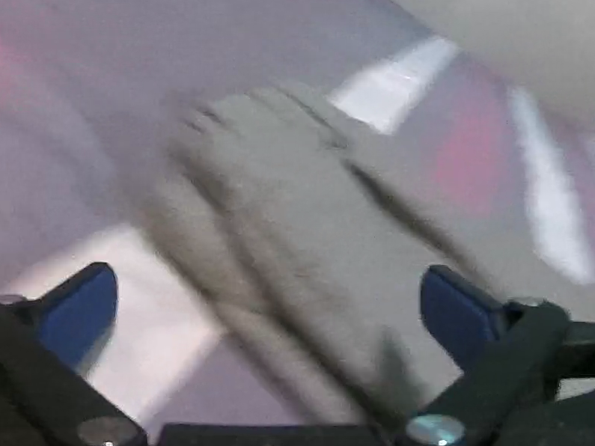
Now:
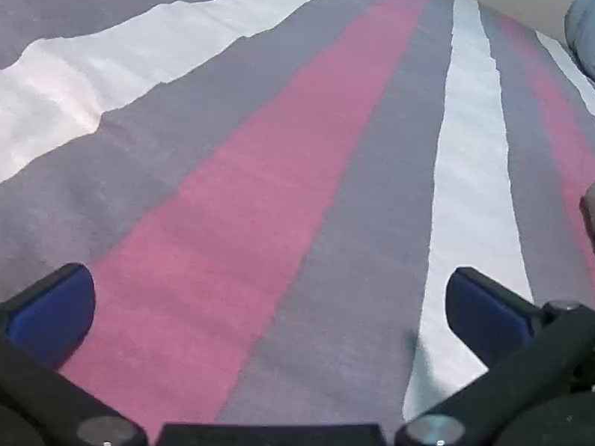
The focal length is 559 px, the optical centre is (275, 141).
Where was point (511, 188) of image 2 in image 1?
hidden
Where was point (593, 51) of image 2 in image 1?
out of view
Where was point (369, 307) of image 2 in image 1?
out of view
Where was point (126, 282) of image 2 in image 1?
out of view
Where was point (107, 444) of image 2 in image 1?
on the gripper
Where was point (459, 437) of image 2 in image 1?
on the gripper
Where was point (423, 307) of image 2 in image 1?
out of view
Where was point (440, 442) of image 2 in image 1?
on the gripper
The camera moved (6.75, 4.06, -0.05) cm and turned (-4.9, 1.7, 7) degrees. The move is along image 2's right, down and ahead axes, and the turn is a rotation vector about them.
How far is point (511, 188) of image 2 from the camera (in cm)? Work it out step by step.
Match in image 1: hidden, so can't triangulate
Depth by eye ≈ 33.6 cm
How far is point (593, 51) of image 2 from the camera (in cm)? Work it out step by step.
Match in image 1: out of view, so can't triangulate
Depth by eye ≈ 85.7 cm
